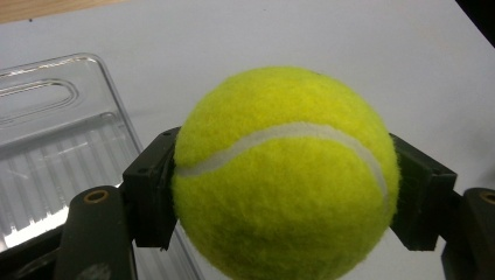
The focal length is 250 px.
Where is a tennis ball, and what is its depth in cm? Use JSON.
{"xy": [286, 180], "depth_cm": 5.7}
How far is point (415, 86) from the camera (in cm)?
33.8
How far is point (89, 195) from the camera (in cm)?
7.0
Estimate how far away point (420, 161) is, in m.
0.08
